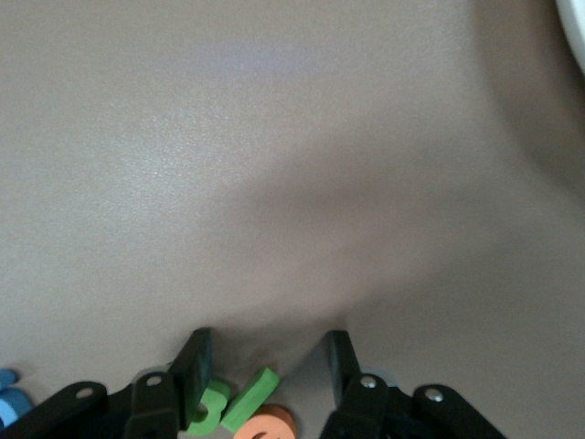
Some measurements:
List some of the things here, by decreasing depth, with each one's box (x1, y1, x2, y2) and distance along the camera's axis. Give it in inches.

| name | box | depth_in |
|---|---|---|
| green foam letter | [186, 380, 230, 436] | 5.9 |
| green foam letter | [220, 368, 280, 434] | 5.8 |

